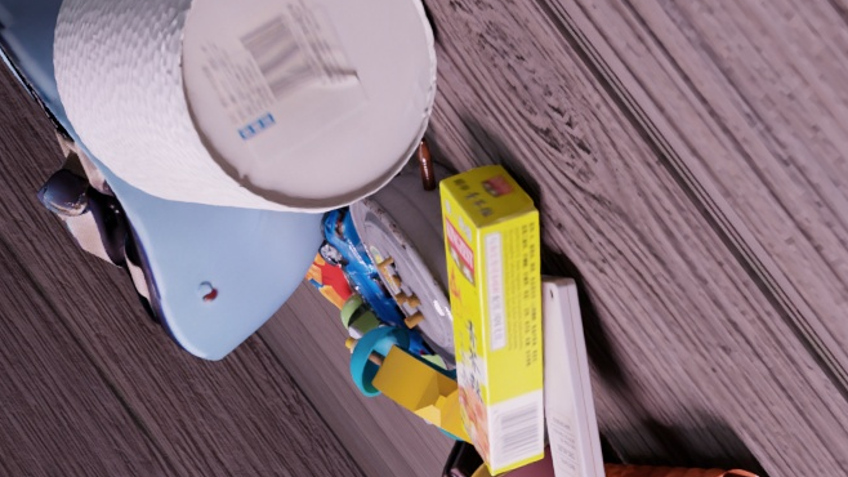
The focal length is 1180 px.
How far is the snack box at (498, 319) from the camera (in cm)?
53.3
